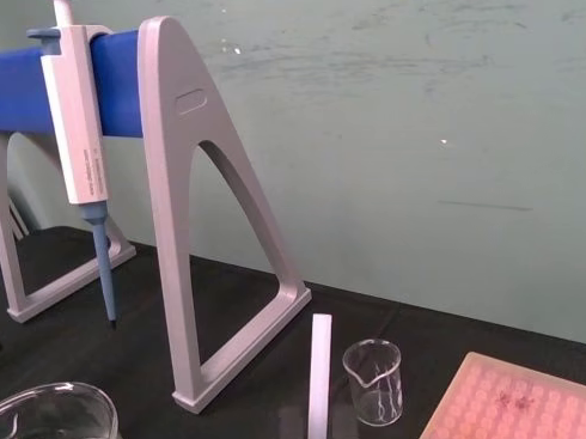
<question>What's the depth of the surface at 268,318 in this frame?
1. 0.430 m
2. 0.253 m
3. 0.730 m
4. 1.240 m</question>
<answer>1</answer>
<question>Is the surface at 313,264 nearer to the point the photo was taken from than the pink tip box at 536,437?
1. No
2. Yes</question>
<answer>1</answer>
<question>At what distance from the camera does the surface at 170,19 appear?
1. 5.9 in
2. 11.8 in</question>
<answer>2</answer>
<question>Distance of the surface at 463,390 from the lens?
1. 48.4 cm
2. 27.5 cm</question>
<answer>2</answer>
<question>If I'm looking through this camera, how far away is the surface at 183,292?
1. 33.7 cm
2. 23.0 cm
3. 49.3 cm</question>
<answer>1</answer>
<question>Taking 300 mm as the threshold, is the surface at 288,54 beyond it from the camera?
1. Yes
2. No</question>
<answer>1</answer>
